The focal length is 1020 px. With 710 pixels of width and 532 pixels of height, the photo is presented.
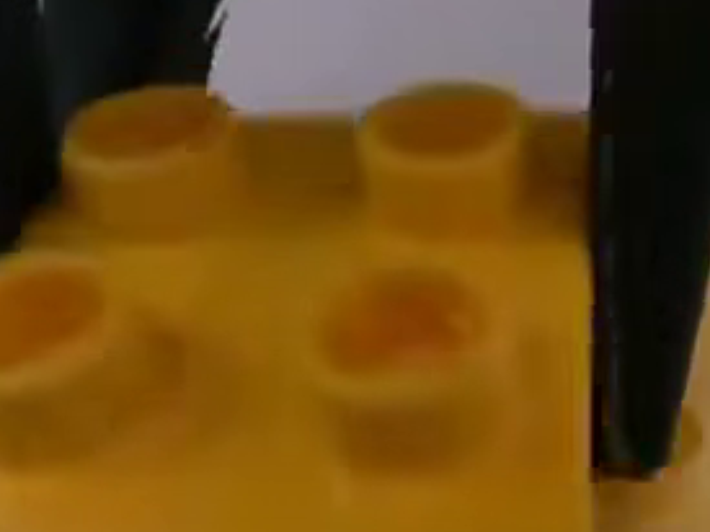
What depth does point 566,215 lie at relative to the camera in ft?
0.20

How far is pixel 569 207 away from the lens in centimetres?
6.1

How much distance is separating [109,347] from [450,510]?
0.02 metres

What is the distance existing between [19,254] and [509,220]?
0.03 metres

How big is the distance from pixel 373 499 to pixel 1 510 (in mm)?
16

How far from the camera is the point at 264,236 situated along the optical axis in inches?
2.33

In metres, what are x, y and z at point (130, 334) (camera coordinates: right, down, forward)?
(-0.010, 0.003, 0.048)

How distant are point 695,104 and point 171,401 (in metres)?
0.03

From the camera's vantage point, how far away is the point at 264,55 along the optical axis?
204 mm

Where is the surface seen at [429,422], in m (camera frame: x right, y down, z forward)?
(0.003, 0.007, 0.045)

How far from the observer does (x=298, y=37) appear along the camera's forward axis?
207 millimetres

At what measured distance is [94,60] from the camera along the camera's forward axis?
0.08 m

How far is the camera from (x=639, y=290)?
2.25 inches

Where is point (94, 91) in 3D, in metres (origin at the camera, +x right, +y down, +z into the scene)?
(-0.018, -0.012, 0.077)

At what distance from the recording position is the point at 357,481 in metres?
0.04

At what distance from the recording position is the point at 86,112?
0.07m

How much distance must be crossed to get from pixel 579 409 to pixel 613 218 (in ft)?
0.04

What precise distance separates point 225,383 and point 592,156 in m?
0.02
